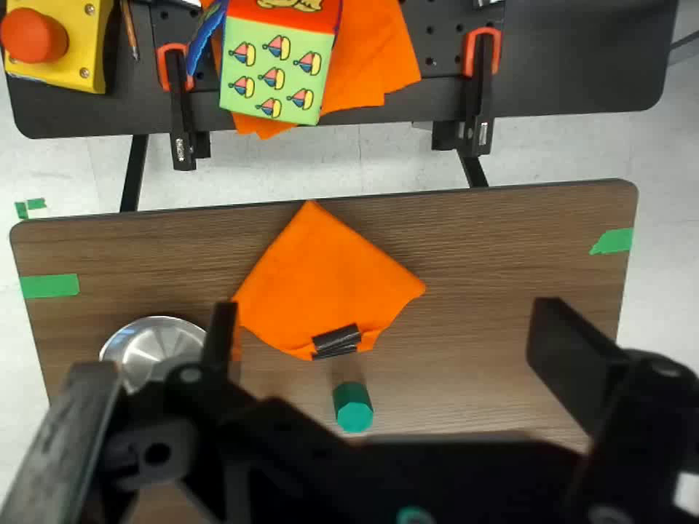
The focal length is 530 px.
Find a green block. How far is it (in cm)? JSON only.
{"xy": [277, 57], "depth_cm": 38.2}
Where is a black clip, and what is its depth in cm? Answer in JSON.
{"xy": [338, 340], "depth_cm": 56.4}
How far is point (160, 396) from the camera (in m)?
0.112
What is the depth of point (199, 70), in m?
0.479
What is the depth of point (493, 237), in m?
0.549
